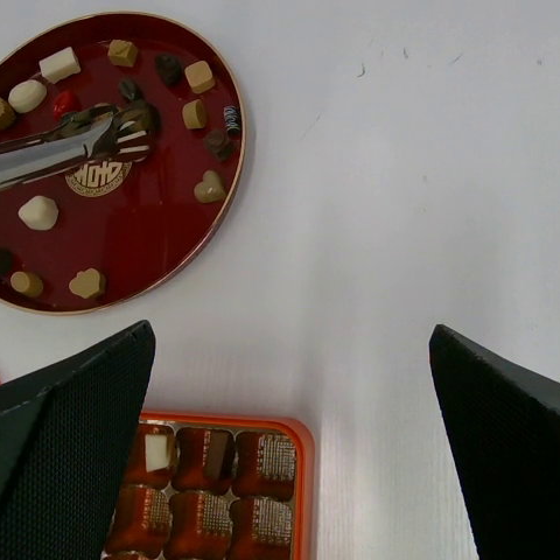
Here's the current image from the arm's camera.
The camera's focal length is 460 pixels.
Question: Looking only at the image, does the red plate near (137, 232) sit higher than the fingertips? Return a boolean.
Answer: True.

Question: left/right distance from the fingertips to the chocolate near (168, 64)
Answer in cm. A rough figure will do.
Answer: 12 centimetres left or so.

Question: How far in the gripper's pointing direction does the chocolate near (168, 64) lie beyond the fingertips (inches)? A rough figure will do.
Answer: Roughly 14 inches.

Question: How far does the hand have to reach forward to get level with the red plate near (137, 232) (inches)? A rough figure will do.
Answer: The red plate near (137, 232) is 8 inches ahead.

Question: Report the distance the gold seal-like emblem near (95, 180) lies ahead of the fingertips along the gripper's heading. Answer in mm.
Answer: Roughly 263 millimetres.

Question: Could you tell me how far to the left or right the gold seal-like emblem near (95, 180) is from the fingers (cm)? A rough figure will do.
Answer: Should be 19 centimetres left.

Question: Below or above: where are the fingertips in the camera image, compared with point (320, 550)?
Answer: In the camera image, the fingertips are above point (320, 550).

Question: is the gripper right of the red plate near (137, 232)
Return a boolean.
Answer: True

